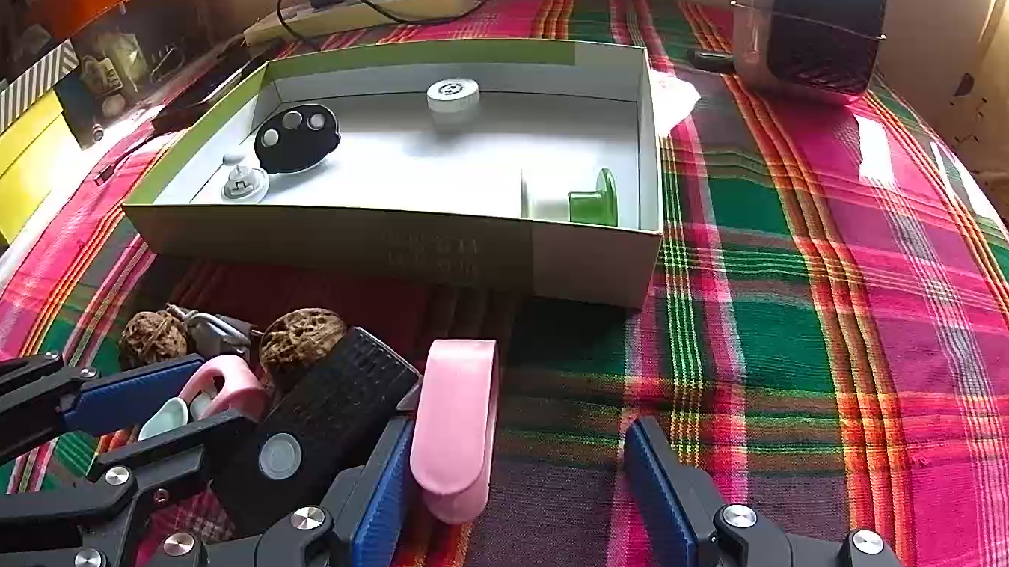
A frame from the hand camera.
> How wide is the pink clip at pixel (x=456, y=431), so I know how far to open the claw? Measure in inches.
0.8 in
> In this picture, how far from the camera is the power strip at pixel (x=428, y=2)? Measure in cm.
34.9 cm
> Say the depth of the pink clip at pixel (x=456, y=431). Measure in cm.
10.5 cm
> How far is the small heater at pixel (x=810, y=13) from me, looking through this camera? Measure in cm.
19.6 cm
